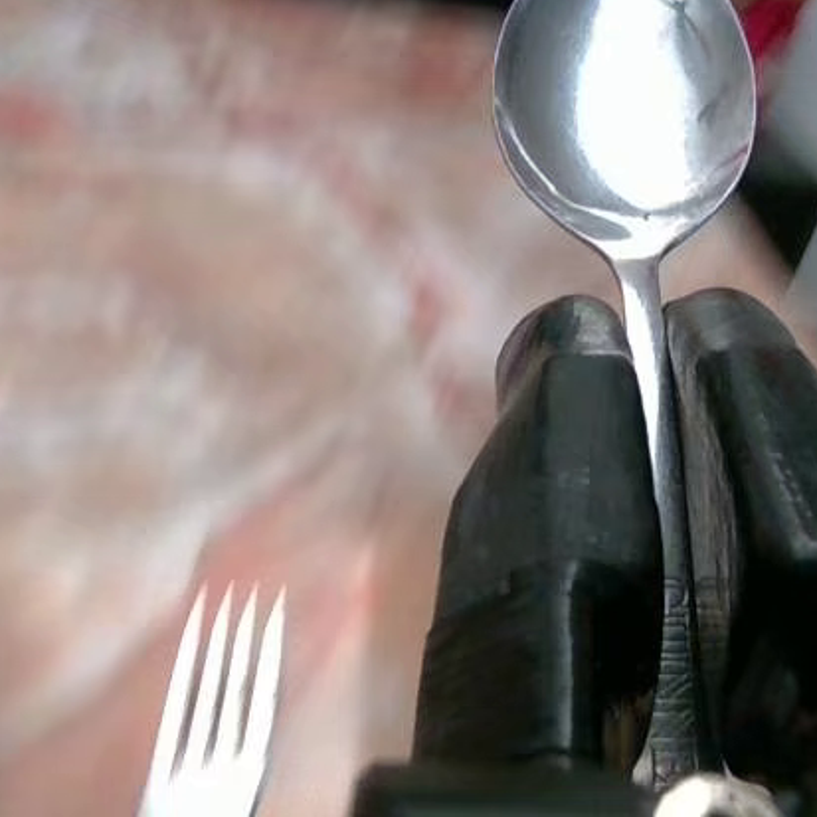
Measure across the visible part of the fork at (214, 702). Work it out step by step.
True span ≈ 2.8 cm
Edges: (167, 692), (276, 717)
Span in pixels = √((276 − 167)² + (717 − 692)²) = 112 px
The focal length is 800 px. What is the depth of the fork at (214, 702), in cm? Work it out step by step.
Depth = focal length × true span / span in pixels = 800 × 2.8 / 112 = 20.0 cm
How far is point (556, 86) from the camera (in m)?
0.120
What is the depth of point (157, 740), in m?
0.189
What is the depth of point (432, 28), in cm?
82.2
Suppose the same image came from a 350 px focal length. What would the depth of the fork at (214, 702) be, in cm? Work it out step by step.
Depth = focal length × true span / span in pixels = 350 × 2.8 / 112 = 8.7 cm
